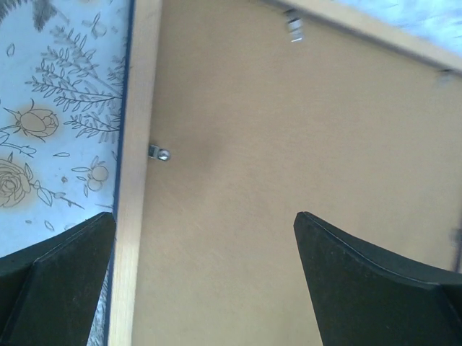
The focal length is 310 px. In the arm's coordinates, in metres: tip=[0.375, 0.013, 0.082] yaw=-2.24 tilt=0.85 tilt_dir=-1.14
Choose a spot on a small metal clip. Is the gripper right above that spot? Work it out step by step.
Small metal clip: at (157, 153)
Where the gripper would land: (159, 190)
Gap right in the picture ≈ -0.003 m
Gap up in the picture ≈ 0.026 m
Picture right, in the arm's axes = (cos(yaw), sin(yaw)) = (cos(-2.24), sin(-2.24)) = (-0.620, -0.784)
Picture up, in the arm's axes = (-sin(yaw), cos(yaw)) = (0.784, -0.620)
Move = gap right × picture right + gap up × picture up = -0.003 × (-0.620, -0.784) + 0.026 × (0.784, -0.620) = (0.022, -0.014) m
Target = tip + move = (0.375, 0.013) + (0.022, -0.014) = (0.397, -0.001) m
Distance to move = √(0.022² + (-0.014)²) = 0.026 m
Lined up (within 0.02 m)? 0.026 ≥ 0.02, so no
